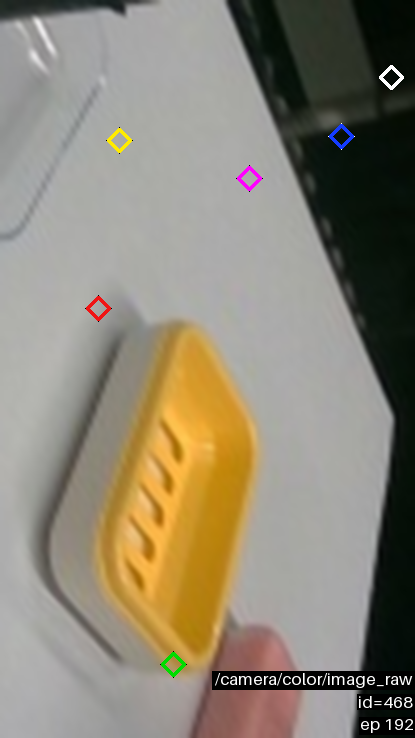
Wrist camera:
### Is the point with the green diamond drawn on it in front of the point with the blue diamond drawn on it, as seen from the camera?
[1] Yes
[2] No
[1] Yes

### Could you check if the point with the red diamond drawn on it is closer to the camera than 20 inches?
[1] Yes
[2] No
[1] Yes

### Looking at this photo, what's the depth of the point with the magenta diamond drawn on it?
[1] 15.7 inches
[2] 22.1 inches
[2] 22.1 inches

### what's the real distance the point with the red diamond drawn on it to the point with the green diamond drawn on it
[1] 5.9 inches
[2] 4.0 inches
[1] 5.9 inches

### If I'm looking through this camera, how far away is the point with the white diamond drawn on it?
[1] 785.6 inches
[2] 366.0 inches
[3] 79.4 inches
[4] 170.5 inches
[3] 79.4 inches

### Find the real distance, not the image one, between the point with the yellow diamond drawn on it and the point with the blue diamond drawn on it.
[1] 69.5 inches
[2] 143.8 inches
[1] 69.5 inches

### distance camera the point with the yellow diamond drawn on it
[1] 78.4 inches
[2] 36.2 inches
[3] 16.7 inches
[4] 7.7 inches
[3] 16.7 inches

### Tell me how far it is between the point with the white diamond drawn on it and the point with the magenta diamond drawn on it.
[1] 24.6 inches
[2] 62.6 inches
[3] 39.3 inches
[2] 62.6 inches

